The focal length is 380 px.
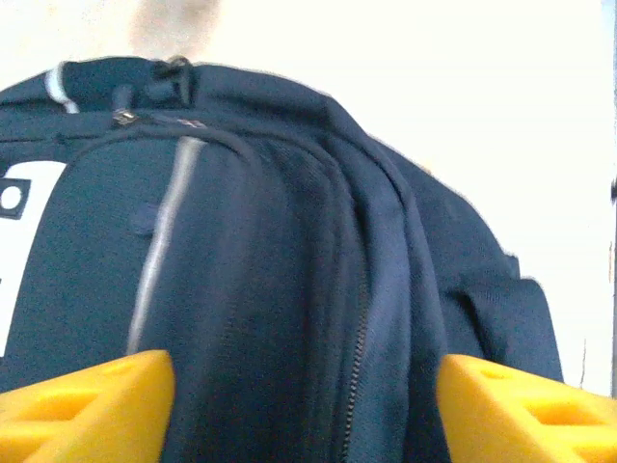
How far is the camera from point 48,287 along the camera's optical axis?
17.6 centimetres

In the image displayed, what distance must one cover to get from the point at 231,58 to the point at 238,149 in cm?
17.7

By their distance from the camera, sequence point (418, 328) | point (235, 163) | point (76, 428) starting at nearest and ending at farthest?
point (76, 428) → point (418, 328) → point (235, 163)

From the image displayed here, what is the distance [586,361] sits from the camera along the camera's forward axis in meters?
0.183

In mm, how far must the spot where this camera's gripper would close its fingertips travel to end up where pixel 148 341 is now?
75

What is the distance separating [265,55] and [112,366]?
26.4 centimetres

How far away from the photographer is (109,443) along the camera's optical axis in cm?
6.5

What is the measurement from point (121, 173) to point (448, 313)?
0.518 feet

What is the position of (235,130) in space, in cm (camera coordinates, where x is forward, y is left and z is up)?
(17.7, 3.1, 4.8)

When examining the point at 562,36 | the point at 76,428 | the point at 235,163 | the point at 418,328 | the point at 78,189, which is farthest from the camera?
the point at 562,36

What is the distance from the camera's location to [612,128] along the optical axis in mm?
198

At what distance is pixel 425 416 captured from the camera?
4.40 inches

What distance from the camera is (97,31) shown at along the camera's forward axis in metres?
0.366

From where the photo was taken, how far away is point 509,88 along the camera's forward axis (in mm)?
220

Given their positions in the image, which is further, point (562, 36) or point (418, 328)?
point (562, 36)

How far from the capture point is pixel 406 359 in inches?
4.53

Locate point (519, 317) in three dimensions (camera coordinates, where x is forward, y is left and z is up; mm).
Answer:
(142, -82, -31)

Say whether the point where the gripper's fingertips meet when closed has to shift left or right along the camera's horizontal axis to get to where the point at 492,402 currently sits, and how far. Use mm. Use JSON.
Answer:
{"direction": "right", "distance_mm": 34}

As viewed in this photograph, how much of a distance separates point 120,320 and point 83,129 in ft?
0.448

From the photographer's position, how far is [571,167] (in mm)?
201

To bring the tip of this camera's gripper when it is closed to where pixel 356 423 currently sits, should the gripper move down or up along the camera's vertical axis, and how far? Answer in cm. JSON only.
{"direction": "down", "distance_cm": 2.1}

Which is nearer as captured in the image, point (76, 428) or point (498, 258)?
point (76, 428)

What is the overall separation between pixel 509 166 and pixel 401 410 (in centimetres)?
16.0

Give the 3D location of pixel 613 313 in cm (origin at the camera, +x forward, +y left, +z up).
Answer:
(18.3, -15.2, -3.8)

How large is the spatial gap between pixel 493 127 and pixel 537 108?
0.025m

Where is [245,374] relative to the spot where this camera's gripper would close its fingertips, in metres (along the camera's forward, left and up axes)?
(0.037, 0.020, -0.014)

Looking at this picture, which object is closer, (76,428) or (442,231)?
(76,428)
